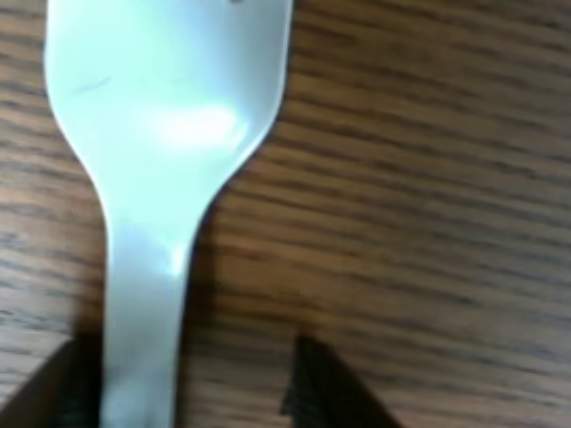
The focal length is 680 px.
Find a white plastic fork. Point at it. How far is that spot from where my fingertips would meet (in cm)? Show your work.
Where the fingertips would meet: at (193, 372), depth ≈ 9.5 cm
White plastic fork: at (164, 57), depth ≈ 7.9 cm
Forward = object depth − fingertip depth = 7.9 − 9.5 = -1.6 cm
Right of the fingertips ≈ -0.3 cm
Down from the fingertips ≈ -4.2 cm
Straight-line distance = √(forward² + right² + down²) = √((-1.6)² + (-0.3)² + (-4.2)²) = 4.5 cm
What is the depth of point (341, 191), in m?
0.088
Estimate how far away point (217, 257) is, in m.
0.092
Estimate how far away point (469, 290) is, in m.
0.093
